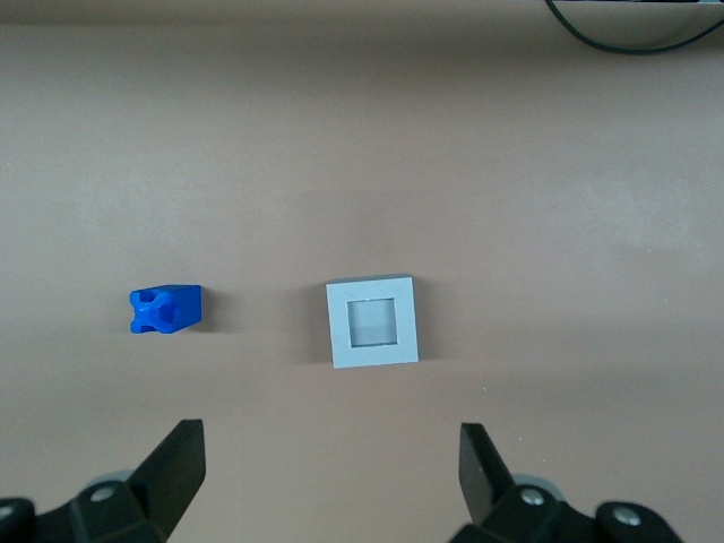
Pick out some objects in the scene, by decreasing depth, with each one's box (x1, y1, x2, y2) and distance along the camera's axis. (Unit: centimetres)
- blue plastic block: [326, 275, 419, 368]; 47.0 cm
- blue plastic block: [129, 285, 202, 334]; 46.1 cm

